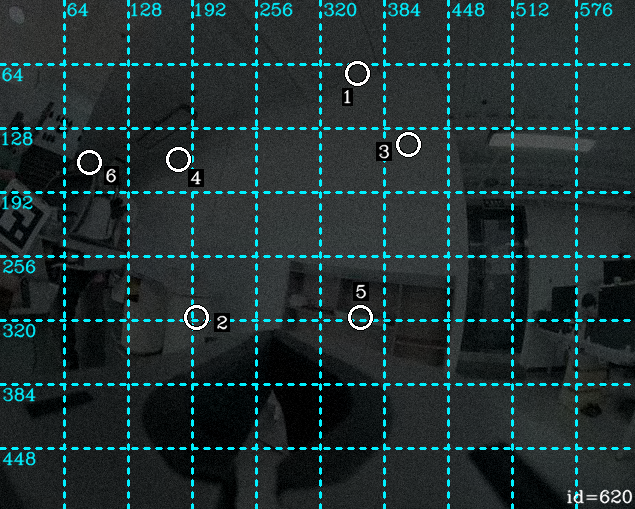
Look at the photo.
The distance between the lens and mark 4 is 223.0 cm.
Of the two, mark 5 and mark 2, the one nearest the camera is mark 5.
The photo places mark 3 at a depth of 116.1 cm.
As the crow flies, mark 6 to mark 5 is 533.3 cm.
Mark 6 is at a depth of 231.0 cm.
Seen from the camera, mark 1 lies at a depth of 132.6 cm.
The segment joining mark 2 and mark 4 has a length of 234.7 cm.
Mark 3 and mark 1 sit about 81.8 cm from each other.
